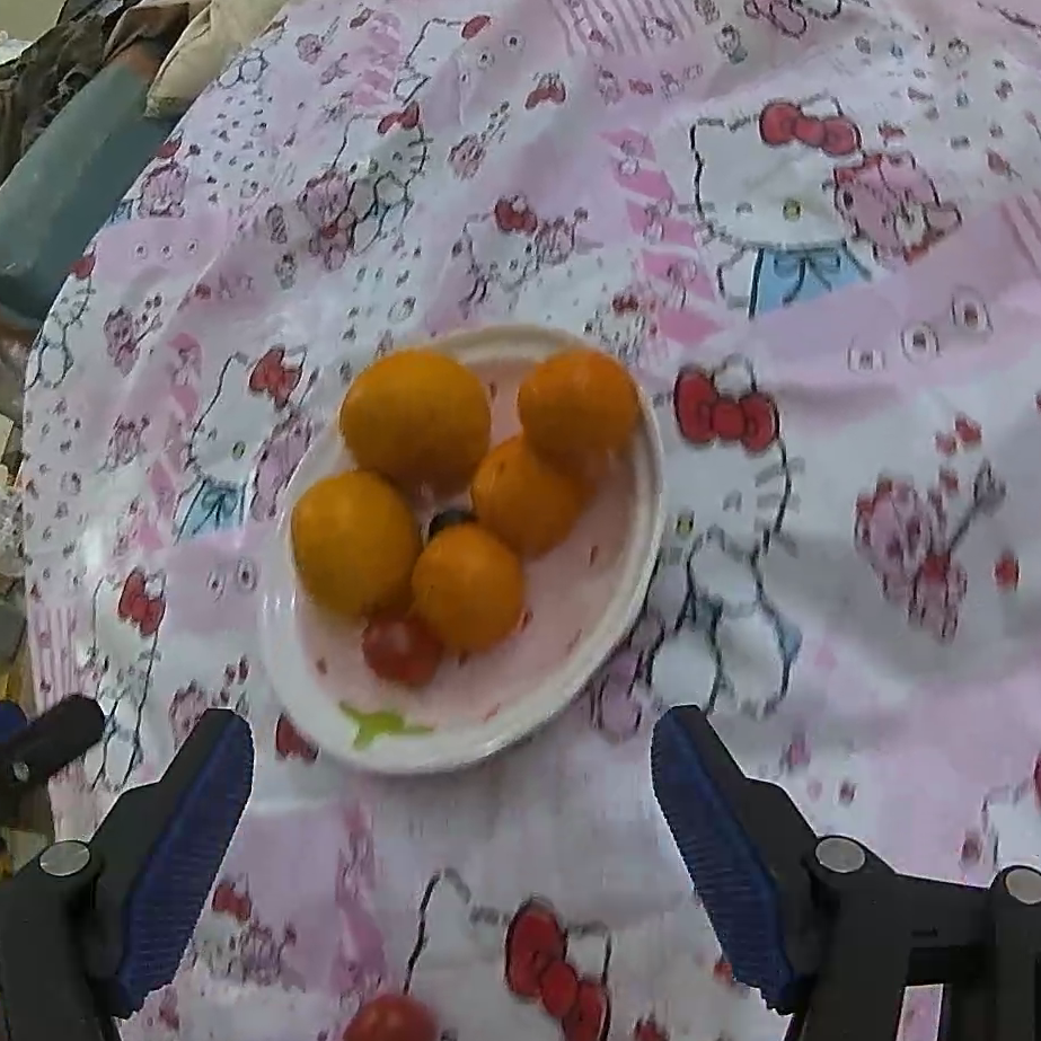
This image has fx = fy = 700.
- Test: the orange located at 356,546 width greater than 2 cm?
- Yes
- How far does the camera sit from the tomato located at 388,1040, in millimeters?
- ~201 mm
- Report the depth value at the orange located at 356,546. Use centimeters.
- ~27.2 cm
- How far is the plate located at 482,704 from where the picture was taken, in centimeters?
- ~25.5 cm
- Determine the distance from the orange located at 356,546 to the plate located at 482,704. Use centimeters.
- ~7.8 cm
